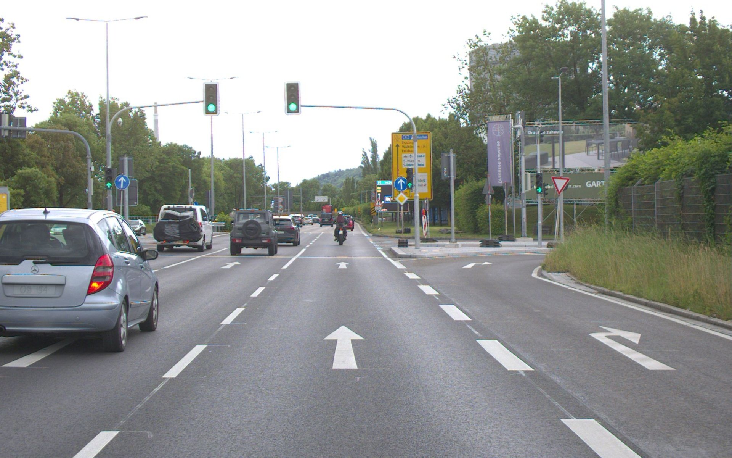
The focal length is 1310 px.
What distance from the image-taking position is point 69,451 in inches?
333

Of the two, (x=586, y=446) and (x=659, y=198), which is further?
(x=659, y=198)

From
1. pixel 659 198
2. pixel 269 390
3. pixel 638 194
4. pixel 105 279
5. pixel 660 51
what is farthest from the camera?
pixel 660 51

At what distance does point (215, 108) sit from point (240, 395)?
41325 mm

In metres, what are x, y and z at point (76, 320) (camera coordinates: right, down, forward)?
(-2.89, 0.96, 13.12)

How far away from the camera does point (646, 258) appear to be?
2930 cm

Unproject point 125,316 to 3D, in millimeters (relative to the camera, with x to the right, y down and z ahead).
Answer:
(-2506, 961, 13742)

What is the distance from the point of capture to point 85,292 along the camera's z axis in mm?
13233

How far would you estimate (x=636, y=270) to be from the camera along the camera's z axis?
87.0 ft

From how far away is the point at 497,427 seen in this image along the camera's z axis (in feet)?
31.5

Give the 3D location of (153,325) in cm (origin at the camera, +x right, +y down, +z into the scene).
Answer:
(-259, 124, 1607)

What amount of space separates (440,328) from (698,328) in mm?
3589

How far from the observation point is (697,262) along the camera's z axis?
84.1ft

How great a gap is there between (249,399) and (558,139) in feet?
228

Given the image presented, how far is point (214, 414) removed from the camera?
10164 mm

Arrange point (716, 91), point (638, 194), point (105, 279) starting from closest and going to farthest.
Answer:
point (105, 279)
point (638, 194)
point (716, 91)

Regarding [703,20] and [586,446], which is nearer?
[586,446]

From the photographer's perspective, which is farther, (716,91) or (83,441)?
(716,91)

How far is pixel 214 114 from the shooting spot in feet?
170

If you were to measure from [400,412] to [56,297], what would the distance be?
4.48 meters

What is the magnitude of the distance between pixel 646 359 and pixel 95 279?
591 cm

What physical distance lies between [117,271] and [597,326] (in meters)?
7.52

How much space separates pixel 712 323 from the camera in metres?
19.5
